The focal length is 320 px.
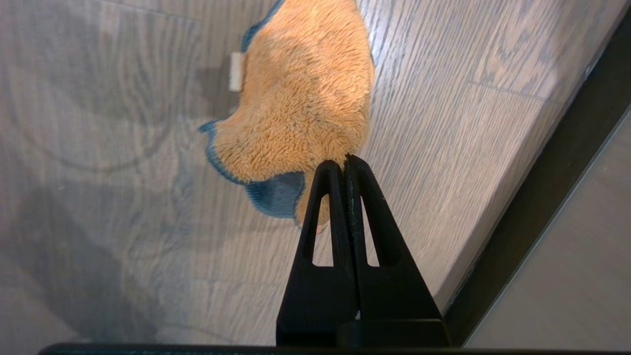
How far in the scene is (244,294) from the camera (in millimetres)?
422

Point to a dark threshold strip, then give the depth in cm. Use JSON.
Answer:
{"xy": [547, 197], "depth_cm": 34.8}

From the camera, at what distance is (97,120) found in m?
0.29

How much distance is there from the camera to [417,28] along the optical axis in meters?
0.30

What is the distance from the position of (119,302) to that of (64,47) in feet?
0.99

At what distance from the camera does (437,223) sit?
1.360 ft

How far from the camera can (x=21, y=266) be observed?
13.91 inches

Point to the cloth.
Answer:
(300, 104)

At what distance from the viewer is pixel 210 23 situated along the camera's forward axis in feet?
0.89

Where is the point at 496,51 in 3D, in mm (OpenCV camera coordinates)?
(191, -130, 320)

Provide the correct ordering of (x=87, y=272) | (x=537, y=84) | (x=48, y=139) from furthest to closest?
(x=87, y=272) → (x=537, y=84) → (x=48, y=139)

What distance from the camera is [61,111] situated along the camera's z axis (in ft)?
0.94

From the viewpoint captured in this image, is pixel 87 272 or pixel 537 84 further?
pixel 87 272

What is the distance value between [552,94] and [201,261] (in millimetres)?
450

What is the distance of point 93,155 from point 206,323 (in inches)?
10.48

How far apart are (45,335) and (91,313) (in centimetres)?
7.1

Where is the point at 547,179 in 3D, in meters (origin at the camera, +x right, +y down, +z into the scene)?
(0.267, 0.003, 0.350)

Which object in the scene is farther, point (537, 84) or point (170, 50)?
point (537, 84)

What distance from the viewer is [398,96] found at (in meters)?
0.33
